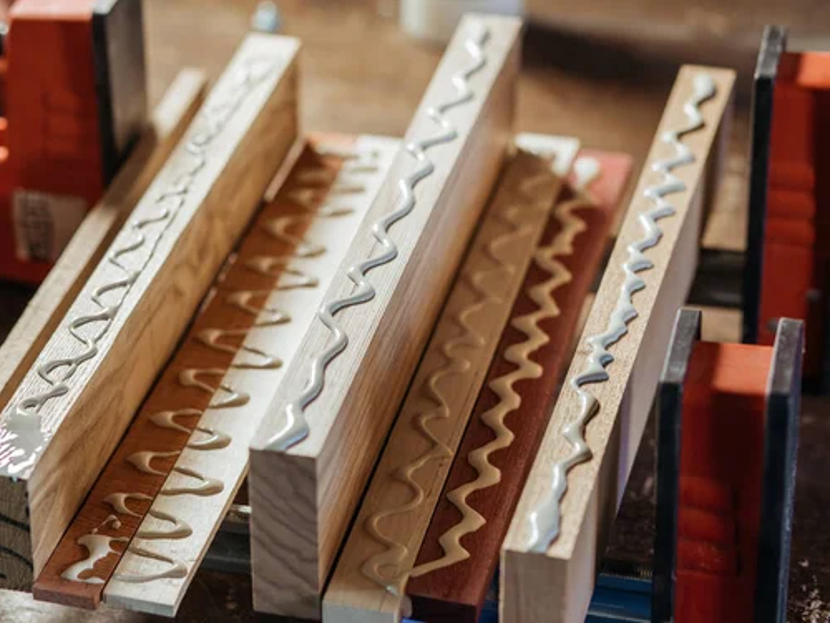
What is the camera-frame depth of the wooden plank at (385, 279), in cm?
104.8
